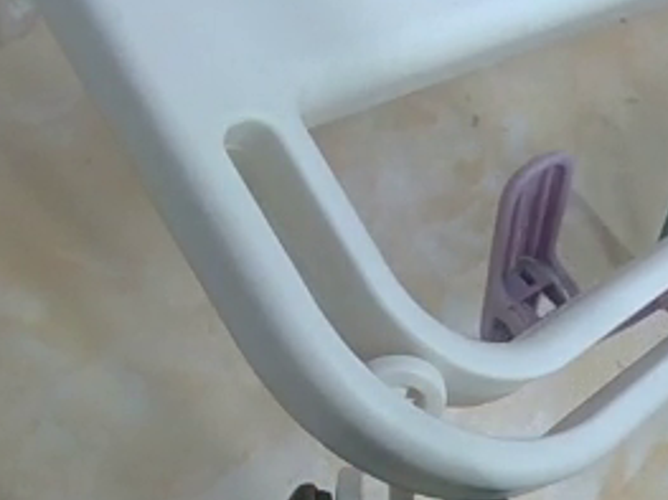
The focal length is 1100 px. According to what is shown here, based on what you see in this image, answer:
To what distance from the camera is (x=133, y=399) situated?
23.1 centimetres

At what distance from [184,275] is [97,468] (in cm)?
4.5

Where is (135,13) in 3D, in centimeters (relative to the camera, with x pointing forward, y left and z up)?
(12.7, 2.2, 2.6)

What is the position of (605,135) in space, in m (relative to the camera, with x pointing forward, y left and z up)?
(0.287, -0.071, 0.029)

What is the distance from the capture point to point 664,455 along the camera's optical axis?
0.893 ft

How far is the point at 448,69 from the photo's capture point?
16.0 cm

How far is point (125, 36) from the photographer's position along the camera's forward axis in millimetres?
125

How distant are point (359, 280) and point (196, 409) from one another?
115 millimetres

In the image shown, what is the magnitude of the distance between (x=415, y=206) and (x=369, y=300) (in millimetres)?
137

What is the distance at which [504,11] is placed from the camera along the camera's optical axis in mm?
164

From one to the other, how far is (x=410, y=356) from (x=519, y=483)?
20 millimetres

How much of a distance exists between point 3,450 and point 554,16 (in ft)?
0.441

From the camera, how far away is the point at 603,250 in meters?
0.279

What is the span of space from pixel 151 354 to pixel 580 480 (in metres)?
0.109

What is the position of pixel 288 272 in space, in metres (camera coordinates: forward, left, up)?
(0.121, 0.005, -0.003)

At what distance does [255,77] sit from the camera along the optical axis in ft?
0.435

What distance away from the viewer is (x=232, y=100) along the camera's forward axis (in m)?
0.129

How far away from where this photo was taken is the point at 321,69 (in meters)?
0.140
